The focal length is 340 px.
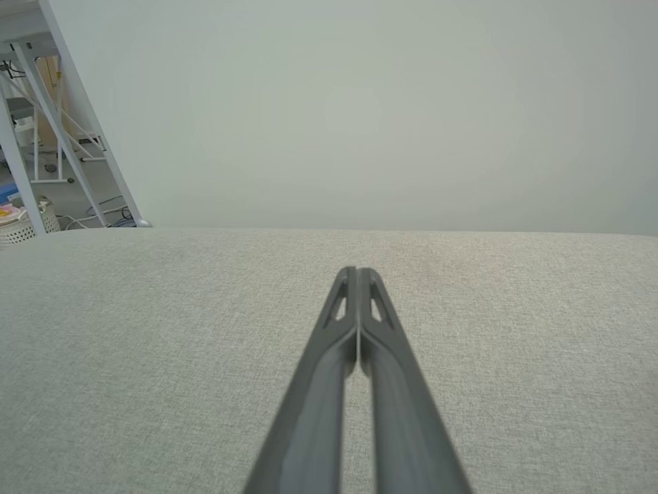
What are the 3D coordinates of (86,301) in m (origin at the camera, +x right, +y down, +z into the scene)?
(-0.265, 0.060, 0.374)

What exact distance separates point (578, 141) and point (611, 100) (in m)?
0.070

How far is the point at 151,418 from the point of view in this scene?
0.245 m

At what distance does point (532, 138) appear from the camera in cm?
53.4

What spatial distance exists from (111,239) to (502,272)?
546mm

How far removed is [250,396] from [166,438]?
60 millimetres

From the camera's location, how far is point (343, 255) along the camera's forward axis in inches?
15.69

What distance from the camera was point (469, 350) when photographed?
0.850 ft

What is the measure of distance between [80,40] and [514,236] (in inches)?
33.31

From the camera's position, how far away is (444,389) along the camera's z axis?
0.770 ft

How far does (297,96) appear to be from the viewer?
1.964 feet

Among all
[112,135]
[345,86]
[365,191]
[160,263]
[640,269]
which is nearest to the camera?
[640,269]

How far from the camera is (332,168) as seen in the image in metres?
0.658

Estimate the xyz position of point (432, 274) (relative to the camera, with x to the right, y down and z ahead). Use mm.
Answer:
(109, 29, 348)

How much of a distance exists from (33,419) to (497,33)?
68.3cm

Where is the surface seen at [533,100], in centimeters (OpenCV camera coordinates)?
(32.1, -23.0, 50.4)

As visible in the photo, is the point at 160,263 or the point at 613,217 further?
the point at 613,217

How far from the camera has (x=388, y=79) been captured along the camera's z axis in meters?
0.544

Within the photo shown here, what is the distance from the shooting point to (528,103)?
50.8 cm

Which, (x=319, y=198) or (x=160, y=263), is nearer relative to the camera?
(x=160, y=263)

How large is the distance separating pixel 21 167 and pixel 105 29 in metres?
0.744

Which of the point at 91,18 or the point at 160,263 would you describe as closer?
the point at 160,263

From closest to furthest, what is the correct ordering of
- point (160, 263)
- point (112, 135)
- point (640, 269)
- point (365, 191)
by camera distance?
point (640, 269) < point (160, 263) < point (365, 191) < point (112, 135)
